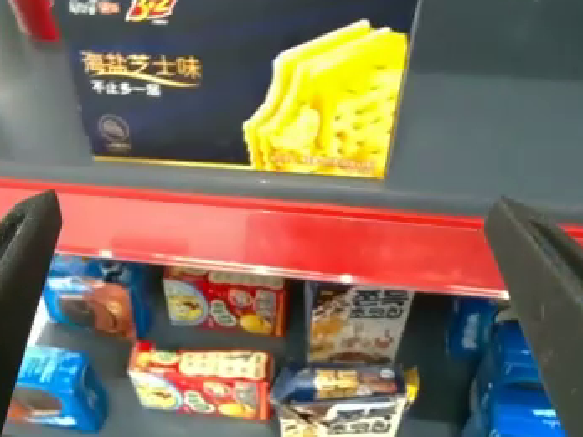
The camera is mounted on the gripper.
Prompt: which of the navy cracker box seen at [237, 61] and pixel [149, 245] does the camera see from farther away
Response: pixel [149, 245]

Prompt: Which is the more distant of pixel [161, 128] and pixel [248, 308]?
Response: pixel [248, 308]

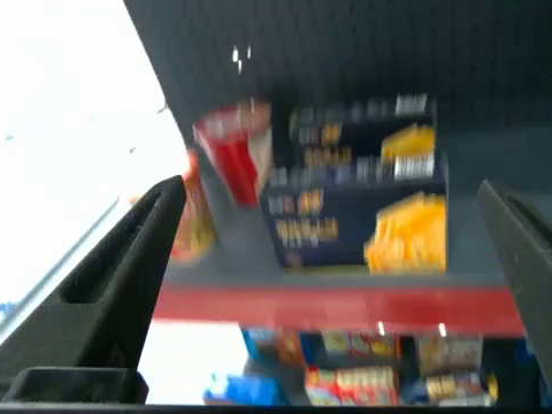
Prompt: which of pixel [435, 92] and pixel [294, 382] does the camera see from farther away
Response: pixel [294, 382]

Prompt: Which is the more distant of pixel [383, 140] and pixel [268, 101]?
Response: pixel [268, 101]

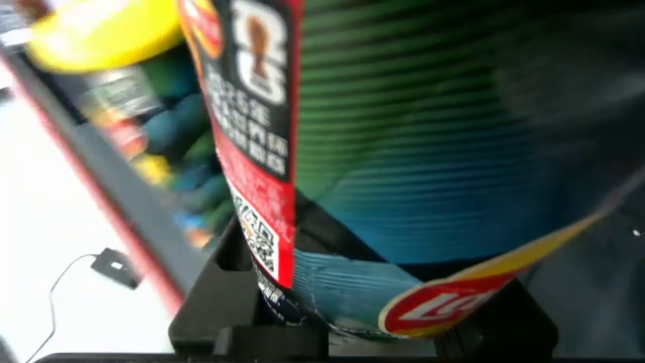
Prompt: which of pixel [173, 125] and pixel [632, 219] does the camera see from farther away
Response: pixel [632, 219]

